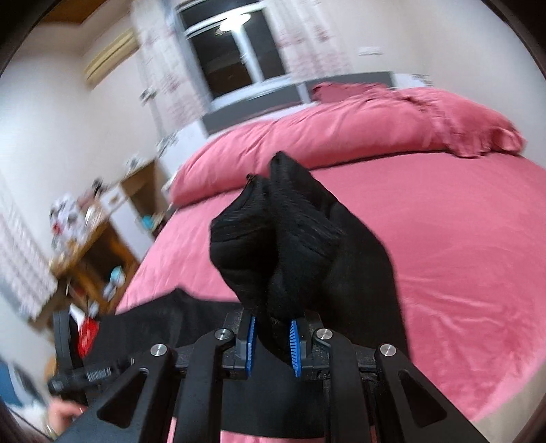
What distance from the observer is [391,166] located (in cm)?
58.6

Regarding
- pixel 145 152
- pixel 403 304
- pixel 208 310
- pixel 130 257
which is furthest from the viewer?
pixel 145 152

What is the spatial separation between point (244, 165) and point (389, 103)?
2.168 feet

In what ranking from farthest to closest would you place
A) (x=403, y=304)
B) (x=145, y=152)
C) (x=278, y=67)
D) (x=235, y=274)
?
(x=145, y=152), (x=278, y=67), (x=403, y=304), (x=235, y=274)

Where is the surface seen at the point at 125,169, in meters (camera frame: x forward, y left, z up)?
(1.925, 1.712, 0.795)

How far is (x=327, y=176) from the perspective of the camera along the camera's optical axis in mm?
659

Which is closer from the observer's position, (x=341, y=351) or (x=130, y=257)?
(x=341, y=351)

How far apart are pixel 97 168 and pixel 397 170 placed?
2.77 meters

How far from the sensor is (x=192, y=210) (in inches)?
32.58

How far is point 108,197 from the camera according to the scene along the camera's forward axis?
1255mm

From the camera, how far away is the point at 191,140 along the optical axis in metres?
1.78

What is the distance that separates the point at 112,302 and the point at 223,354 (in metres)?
1.48

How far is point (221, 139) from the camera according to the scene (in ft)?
2.75

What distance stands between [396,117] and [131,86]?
249.6cm

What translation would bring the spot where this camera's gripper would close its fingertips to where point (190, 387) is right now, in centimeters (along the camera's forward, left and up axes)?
(-8.2, 2.5, -0.9)

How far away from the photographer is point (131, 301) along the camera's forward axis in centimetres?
47.6

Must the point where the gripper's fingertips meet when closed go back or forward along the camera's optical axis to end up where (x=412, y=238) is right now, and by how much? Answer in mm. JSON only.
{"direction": "forward", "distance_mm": 205}

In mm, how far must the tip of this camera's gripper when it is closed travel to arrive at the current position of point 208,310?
260

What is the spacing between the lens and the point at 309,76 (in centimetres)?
148.8

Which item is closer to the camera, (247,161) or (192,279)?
(192,279)

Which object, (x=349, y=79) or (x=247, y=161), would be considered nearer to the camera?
(x=247, y=161)

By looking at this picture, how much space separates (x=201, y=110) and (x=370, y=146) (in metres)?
1.67

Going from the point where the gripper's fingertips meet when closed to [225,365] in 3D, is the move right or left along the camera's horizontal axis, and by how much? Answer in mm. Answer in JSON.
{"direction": "left", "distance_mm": 18}

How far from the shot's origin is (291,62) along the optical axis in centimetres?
140.2

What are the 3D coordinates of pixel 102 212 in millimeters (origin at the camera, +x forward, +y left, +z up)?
(1158, 1236, 182)

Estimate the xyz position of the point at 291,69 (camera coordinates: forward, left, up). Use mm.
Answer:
(1443, -184, 1530)

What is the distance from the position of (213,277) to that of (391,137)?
74.0 cm
